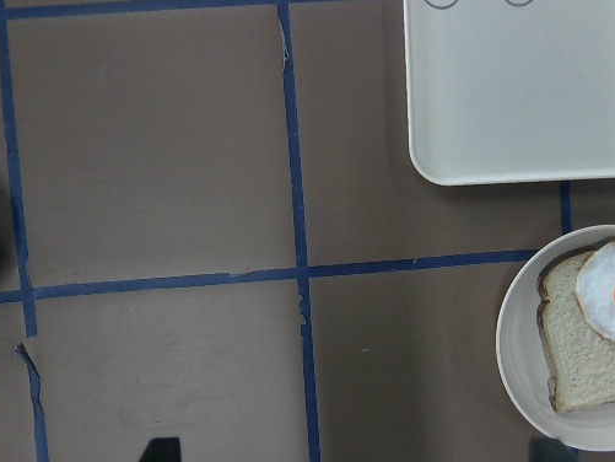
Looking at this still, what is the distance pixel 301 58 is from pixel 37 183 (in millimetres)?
253

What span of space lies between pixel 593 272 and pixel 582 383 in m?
0.099

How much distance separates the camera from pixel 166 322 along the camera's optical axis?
0.500 m

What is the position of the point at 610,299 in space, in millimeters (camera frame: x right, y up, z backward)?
(261, -59, -489)

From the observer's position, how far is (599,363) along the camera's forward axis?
49.7cm

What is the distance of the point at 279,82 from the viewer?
500 millimetres

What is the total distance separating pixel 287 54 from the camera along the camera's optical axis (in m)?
0.499

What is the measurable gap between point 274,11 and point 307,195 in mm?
161

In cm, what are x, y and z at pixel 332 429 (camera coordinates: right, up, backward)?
(2.2, -17.9, -50.9)

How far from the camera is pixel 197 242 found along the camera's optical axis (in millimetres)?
500

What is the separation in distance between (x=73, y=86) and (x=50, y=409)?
0.282m

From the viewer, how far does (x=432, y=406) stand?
1.682 feet

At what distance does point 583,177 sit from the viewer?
50.1 cm

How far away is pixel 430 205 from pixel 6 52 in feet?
1.274

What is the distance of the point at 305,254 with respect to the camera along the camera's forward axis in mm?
504

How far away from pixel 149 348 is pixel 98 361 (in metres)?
0.045

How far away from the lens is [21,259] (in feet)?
1.617

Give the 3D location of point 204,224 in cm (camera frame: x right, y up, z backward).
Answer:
(-9.0, 0.6, -50.0)
